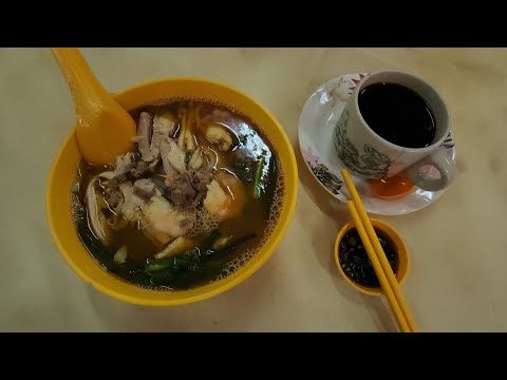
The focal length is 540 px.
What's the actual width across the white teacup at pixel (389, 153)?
86 mm
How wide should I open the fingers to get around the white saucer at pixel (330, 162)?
131 mm
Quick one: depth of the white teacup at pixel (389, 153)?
409 mm
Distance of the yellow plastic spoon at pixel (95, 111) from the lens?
410 mm
